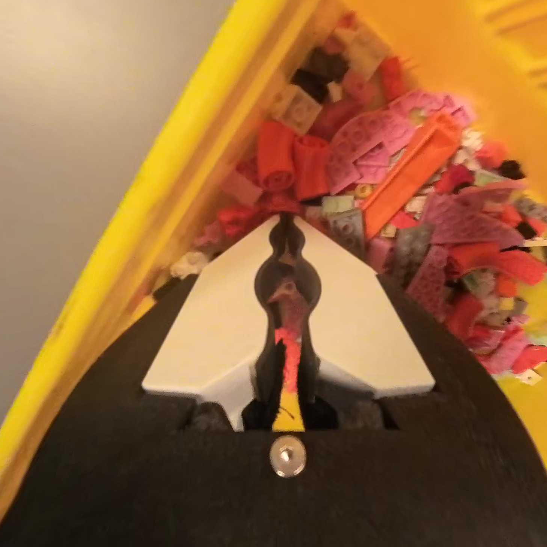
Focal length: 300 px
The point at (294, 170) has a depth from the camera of 5.3 inches.
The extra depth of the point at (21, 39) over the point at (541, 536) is 2.8 inches.
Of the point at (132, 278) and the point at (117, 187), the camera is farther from the point at (117, 187).
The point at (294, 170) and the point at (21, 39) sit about 4.6 inches from each other.
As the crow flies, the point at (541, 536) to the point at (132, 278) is 3.5 inches.
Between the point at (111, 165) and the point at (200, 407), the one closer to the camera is the point at (200, 407).
